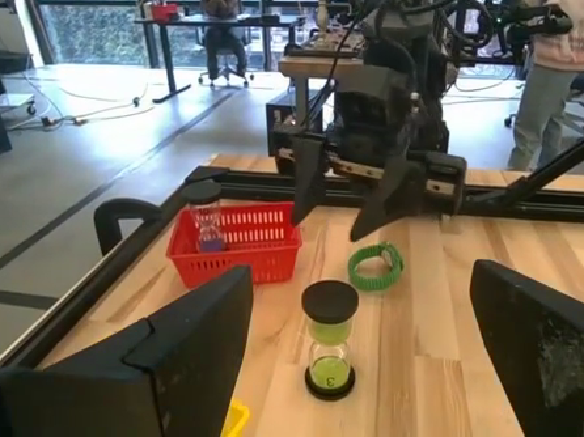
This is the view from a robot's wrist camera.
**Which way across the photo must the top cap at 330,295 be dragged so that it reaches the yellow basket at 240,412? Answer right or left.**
Left.

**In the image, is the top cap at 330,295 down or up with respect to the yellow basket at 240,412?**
Up.

